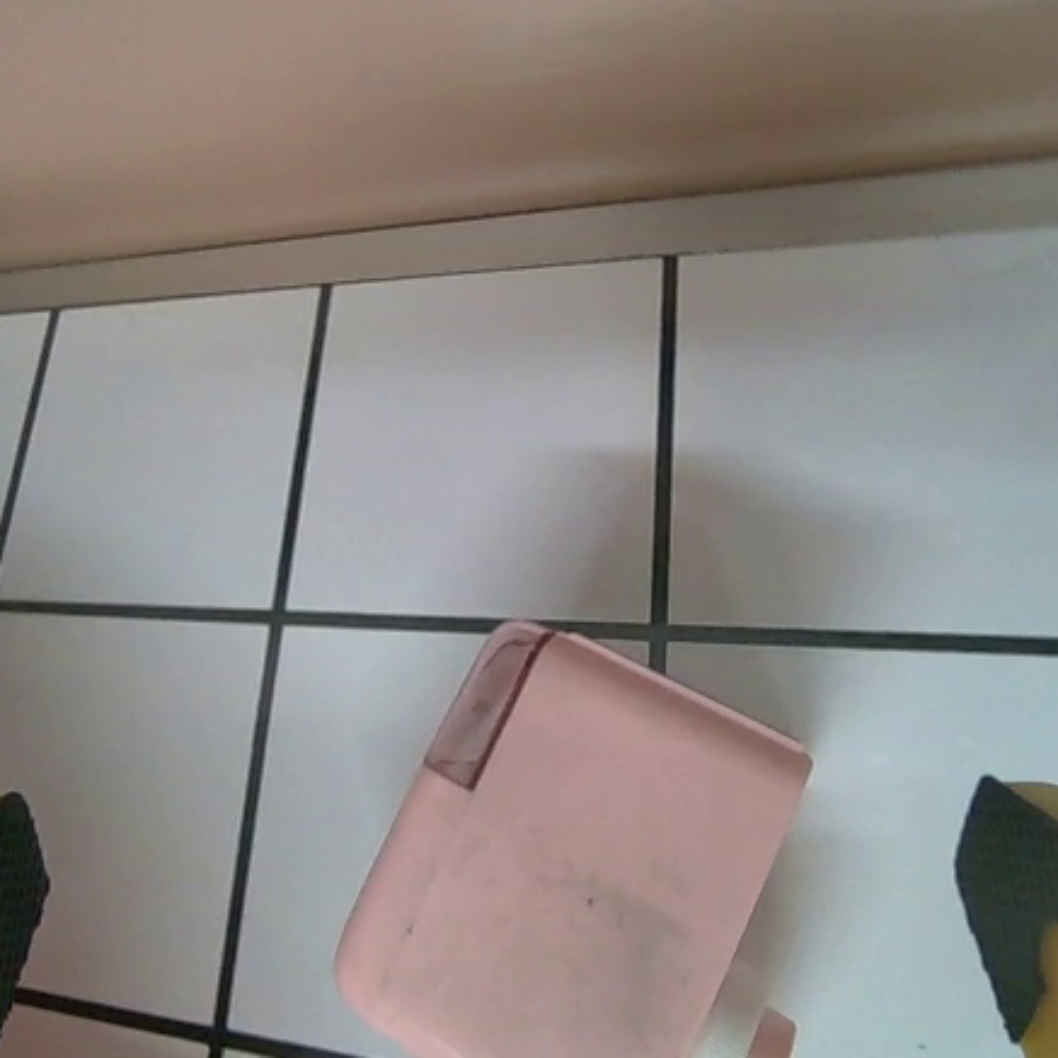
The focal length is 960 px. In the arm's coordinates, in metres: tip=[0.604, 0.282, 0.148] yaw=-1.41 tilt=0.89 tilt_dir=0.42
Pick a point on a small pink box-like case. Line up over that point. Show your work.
Small pink box-like case: pixel (587, 865)
Spot straight below the gripper: (627, 853)
Offset right in the picture ≈ -0.006 m
Offset up in the picture ≈ -0.002 m
Picture right, in the arm's axes = (cos(yaw), sin(yaw)) = (cos(-1.41), sin(-1.41)) = (0.160, -0.987)
Picture up, in the arm's axes = (-sin(yaw), cos(yaw)) = (0.987, 0.160)
Move = offset right · picture right + offset up · picture up = -0.006 · (0.160, -0.987) + (-0.002) · (0.987, 0.160) = (-0.003, 0.006) m
Goal = tip + move = (0.604, 0.282) + (-0.003, 0.006) = (0.601, 0.288) m
Distance to move = √((-0.003)² + 0.006²) = 0.007 m
Lined up already (within 0.02 m)? 0.007 < 0.02, so yes
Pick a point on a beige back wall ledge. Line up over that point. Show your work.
Beige back wall ledge: pixel (478, 93)
Spot straight below the gripper: (627, 853)
Offset right in the picture ≈ -0.025 m
Offset up in the picture ≈ 0.173 m
Picture right, in the arm's axes = (cos(yaw), sin(yaw)) = (cos(-1.41), sin(-1.41)) = (0.160, -0.987)
Picture up, in the arm's axes = (-sin(yaw), cos(yaw)) = (0.987, 0.160)
Move = offset right · picture right + offset up · picture up = -0.025 · (0.160, -0.987) + 0.173 · (0.987, 0.160) = (0.167, 0.052) m
Goal = tip + move = (0.604, 0.282) + (0.167, 0.052) = (0.771, 0.334) m
Distance to move = √(0.167² + 0.052²) = 0.175 m
Lined up already (within 0.02 m)? 0.175 ≥ 0.02, so no
